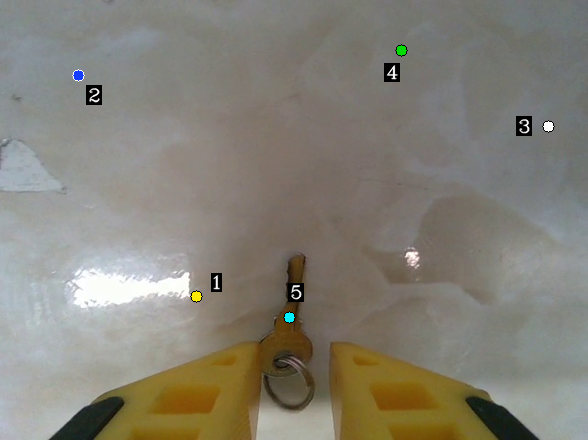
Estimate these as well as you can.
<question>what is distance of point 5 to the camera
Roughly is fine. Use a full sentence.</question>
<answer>The distance between the lens and point 5 is 92 mm.</answer>
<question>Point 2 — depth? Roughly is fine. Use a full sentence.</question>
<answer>From the lens, point 2 is about 79 mm away.</answer>
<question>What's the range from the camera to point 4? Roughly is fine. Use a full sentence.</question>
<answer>The image puts point 4 at a depth of 79 mm.</answer>
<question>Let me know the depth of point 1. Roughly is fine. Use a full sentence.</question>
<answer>Point 1 has a depth from the camera of 93 mm.</answer>
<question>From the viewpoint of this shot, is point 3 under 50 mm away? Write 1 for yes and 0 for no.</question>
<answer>0</answer>
